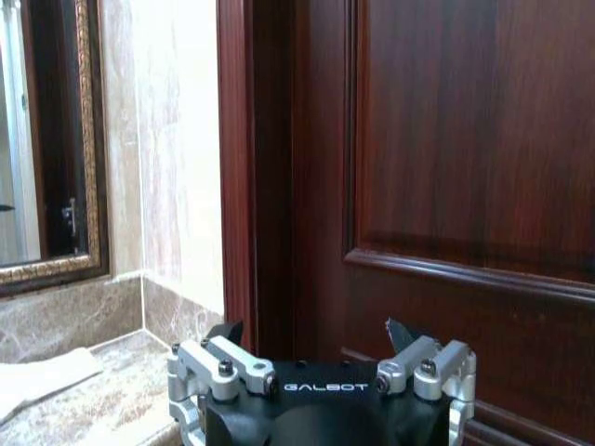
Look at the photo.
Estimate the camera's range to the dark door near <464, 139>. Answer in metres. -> 0.413
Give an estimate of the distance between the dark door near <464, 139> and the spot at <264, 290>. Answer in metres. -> 0.376
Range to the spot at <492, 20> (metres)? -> 0.385
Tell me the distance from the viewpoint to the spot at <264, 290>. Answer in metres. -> 0.565
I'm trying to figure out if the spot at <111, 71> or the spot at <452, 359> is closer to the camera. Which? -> spot at <452, 359>
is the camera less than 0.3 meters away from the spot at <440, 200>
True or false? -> False.
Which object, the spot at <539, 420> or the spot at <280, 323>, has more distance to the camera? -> spot at <280, 323>
